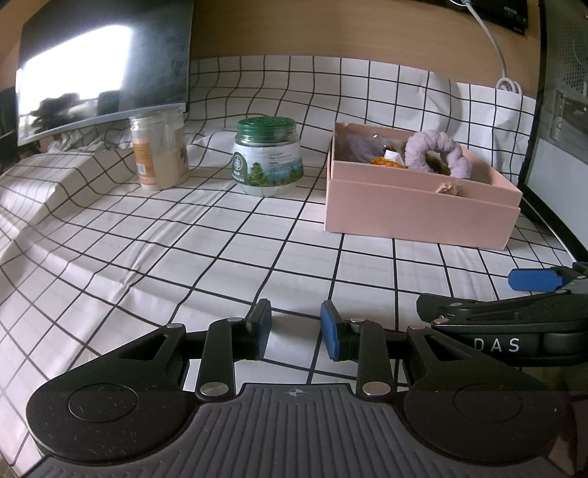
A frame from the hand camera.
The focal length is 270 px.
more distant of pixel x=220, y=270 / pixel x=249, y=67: pixel x=249, y=67
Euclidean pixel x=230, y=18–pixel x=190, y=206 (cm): 39.7
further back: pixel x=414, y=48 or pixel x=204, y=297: pixel x=414, y=48
